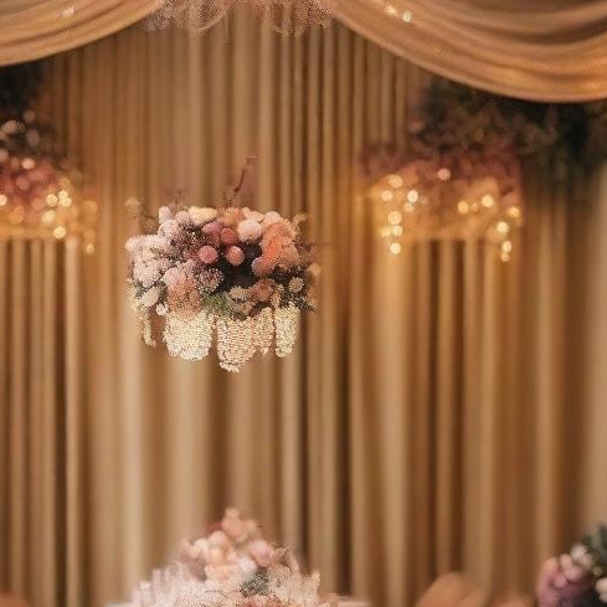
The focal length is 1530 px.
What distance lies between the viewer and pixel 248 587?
3430 mm

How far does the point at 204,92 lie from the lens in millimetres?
7478

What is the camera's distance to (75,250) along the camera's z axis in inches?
287

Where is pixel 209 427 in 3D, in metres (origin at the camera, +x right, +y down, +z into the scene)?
(-0.45, 0.59, 7.25)

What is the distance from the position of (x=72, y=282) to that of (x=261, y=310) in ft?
8.70

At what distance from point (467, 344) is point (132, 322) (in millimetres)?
1613

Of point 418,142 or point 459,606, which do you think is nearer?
point 459,606

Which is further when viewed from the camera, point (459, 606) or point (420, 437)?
point (420, 437)

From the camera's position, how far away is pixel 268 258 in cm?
475

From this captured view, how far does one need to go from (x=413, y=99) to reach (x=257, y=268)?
9.82 ft

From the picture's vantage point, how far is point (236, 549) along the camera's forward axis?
19.4ft

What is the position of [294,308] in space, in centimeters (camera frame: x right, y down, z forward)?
(-3, 2, 489)

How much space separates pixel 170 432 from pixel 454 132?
195cm

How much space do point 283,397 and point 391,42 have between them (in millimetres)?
1761

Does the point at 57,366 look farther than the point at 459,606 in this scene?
Yes

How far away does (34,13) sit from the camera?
6.57 metres

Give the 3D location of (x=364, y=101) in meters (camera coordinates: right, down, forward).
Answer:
(0.29, -0.98, 7.54)

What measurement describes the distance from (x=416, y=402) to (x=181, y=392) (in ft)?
3.70

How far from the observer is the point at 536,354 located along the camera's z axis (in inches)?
293

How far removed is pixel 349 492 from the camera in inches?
289

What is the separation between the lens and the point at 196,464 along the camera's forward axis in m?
7.21
